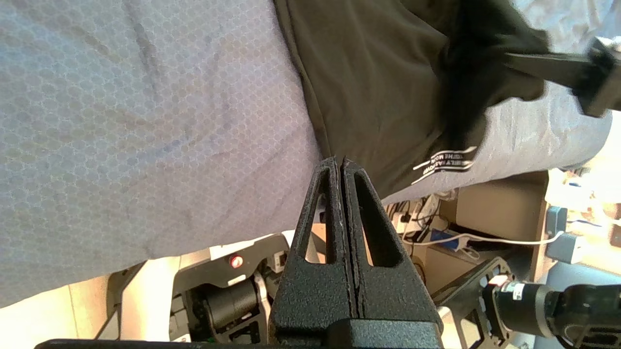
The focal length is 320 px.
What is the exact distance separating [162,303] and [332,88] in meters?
0.508

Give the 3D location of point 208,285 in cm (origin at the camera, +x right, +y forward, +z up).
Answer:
(-22.8, 70.6, -24.0)

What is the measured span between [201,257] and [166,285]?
0.081 meters

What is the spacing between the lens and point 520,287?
20.38 inches

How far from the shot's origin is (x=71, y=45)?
19.7cm

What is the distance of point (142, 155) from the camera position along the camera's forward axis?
236 mm

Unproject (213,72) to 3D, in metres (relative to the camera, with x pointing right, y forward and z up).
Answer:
(-0.080, 0.259, 0.087)

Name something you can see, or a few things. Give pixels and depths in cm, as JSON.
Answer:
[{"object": "shirt", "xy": [368, 82], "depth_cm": 35.0}]

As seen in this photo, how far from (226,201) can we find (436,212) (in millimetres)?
1351

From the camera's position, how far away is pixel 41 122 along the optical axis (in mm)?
194

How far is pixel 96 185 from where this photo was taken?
0.221m

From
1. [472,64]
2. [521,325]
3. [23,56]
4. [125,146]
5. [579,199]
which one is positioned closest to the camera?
[23,56]

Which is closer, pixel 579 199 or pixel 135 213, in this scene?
pixel 135 213

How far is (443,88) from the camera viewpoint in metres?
0.414

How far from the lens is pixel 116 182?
229 millimetres

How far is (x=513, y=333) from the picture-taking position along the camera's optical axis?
529 mm

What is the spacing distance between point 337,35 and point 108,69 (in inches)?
7.93

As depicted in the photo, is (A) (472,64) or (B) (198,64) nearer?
(B) (198,64)
